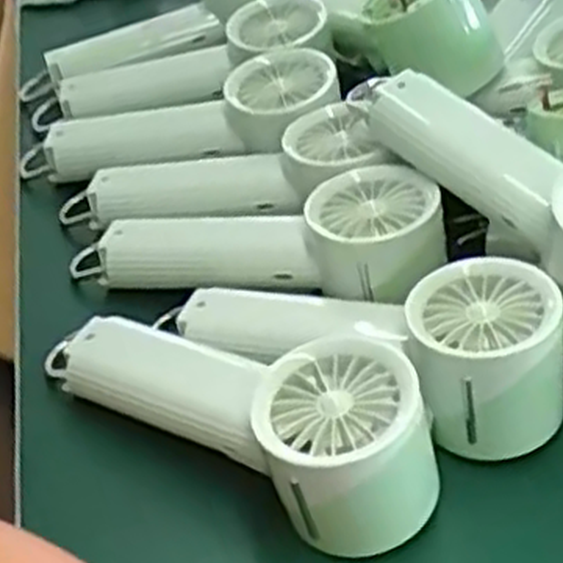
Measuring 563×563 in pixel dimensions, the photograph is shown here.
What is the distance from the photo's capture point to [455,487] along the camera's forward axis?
1.307 ft

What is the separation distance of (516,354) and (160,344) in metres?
0.159

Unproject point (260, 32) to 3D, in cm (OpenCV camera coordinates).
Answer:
(-1.3, -15.4, 60.0)

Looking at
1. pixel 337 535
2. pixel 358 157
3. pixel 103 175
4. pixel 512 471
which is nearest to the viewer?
pixel 337 535

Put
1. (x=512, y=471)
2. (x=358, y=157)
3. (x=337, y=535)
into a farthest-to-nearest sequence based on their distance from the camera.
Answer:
(x=358, y=157)
(x=512, y=471)
(x=337, y=535)

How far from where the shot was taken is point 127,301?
1.628ft

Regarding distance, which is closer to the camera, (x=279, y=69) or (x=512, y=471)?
(x=512, y=471)

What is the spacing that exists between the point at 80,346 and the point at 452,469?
0.174 m

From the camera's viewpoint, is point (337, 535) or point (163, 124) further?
point (163, 124)

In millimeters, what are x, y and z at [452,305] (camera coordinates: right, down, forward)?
(71, 10, 396)

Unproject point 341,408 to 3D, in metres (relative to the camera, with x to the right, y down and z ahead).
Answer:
(0.022, 0.047, 0.355)

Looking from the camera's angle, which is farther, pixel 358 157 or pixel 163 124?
pixel 163 124

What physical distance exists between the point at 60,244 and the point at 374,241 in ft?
0.685

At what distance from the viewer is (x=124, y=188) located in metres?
0.543

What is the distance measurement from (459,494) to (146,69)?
1.195 feet

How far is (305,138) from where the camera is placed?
1.655 feet

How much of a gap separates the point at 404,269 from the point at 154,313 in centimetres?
12.8

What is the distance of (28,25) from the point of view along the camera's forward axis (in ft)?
2.688

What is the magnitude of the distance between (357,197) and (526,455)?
0.469 feet

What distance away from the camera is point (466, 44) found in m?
0.531

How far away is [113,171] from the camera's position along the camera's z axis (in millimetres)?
545

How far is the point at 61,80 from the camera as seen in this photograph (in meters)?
0.620

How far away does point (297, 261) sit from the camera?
46.1cm
